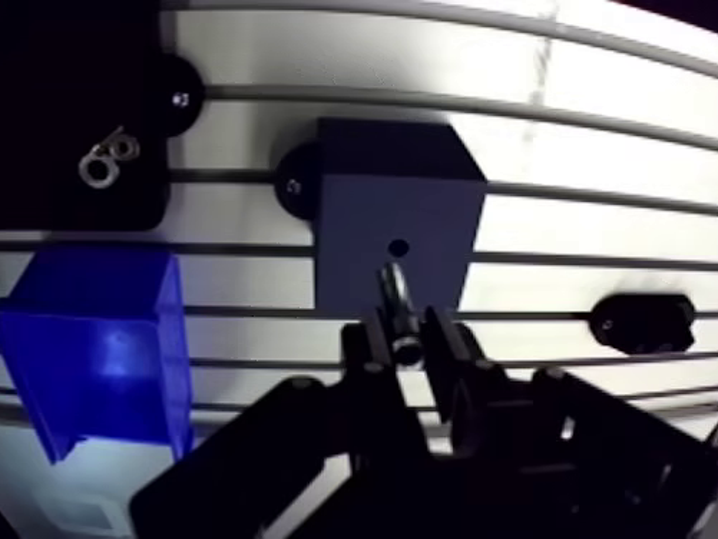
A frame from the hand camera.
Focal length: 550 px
Q1. Estimate the true distance between the metallic bolt near (400,304) and the dark grey block near (397,201).
A1. 76 millimetres

Q2. Give the 3D distance separating pixel (401,134) and the black tray near (3,113).
A2. 222 millimetres

Q3. Not the pixel distance, the real one: how far is pixel (214,300) from pixel (78,419)?
A3. 152 millimetres

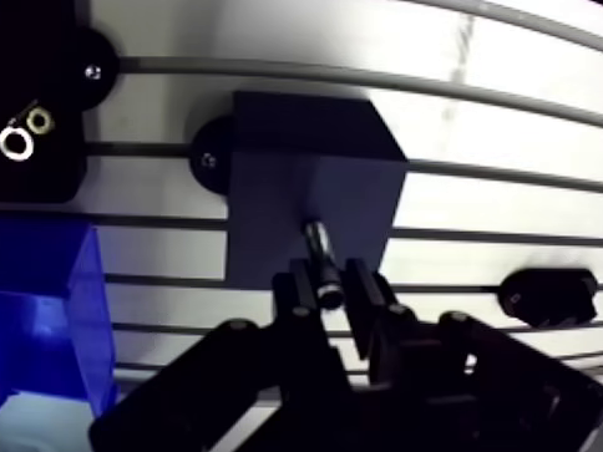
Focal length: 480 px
Q4. Estimate the true distance between the bolt near (319,250) and pixel (0,223).
A4. 208 millimetres

Q5. Give the 3D distance separating pixel (75,245) and the grey block near (305,167).
A5. 149 millimetres

Q6. Not the pixel distance, the real one: how far is pixel (328,218) from pixel (252,421)?
A6. 269 millimetres

